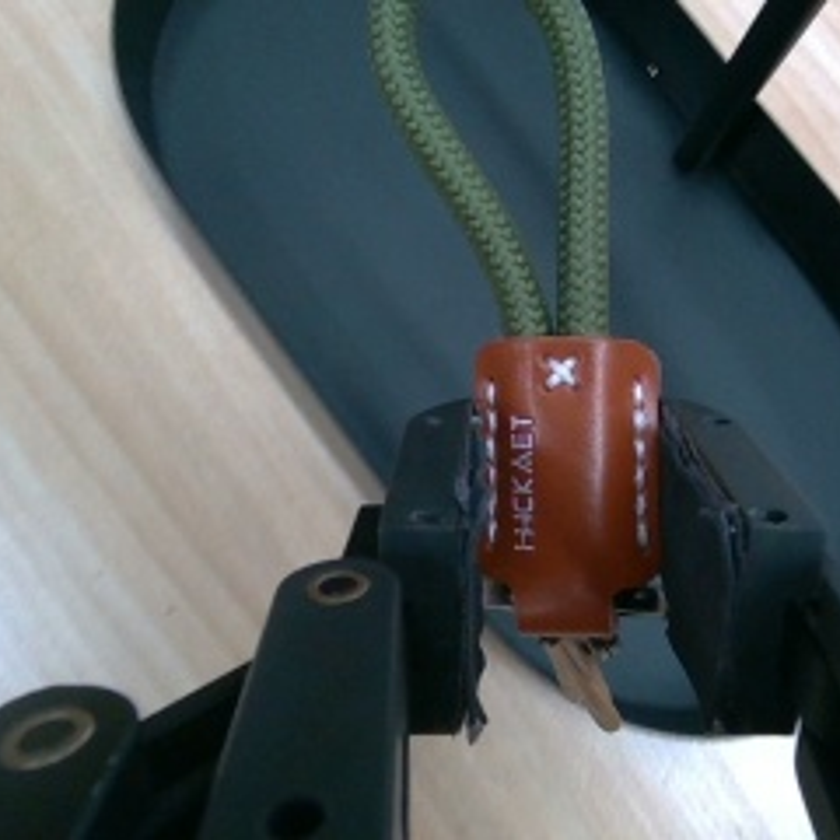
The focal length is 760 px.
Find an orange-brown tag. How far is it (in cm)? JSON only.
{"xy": [568, 390], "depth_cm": 9.4}
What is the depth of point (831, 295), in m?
0.244
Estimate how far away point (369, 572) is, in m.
0.073
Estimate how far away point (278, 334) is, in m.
0.228
